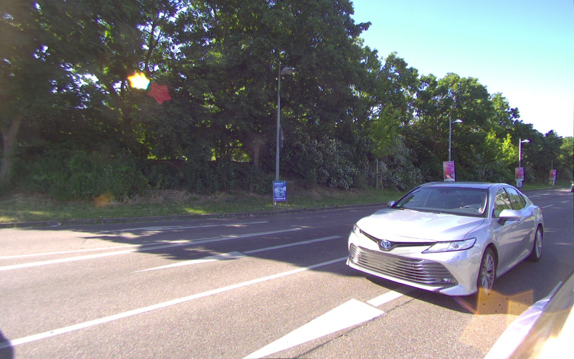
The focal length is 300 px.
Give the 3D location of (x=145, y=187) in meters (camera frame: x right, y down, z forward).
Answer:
(-6.01, 0.47, 12.93)

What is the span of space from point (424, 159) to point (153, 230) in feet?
94.0

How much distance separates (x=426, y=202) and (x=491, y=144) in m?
37.5

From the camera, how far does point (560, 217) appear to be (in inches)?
449

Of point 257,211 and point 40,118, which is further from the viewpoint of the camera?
point 40,118

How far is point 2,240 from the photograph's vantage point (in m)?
6.68

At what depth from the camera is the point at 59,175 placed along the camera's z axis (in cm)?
1173

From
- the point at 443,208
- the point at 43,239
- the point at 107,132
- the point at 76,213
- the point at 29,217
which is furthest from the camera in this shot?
the point at 107,132

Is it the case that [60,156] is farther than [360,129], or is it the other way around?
[360,129]

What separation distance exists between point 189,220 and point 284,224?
3.32 m

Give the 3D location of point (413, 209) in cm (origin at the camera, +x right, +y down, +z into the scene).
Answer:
(208, 51, 476)

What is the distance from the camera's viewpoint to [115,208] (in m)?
11.1

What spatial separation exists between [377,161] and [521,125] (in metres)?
36.8

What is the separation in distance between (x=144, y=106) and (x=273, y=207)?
6.50 meters

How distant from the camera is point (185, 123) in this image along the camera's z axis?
40.0ft

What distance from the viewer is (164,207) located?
11.8m

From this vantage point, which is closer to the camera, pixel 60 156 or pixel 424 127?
pixel 60 156

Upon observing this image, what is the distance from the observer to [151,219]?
1010 cm

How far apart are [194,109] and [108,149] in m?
5.17

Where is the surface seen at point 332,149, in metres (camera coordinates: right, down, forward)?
(3.53, -1.85, 21.34)

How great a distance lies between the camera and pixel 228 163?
54.5ft

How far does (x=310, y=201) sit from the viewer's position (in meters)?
15.0

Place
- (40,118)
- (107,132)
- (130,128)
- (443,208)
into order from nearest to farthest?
1. (443,208)
2. (40,118)
3. (107,132)
4. (130,128)
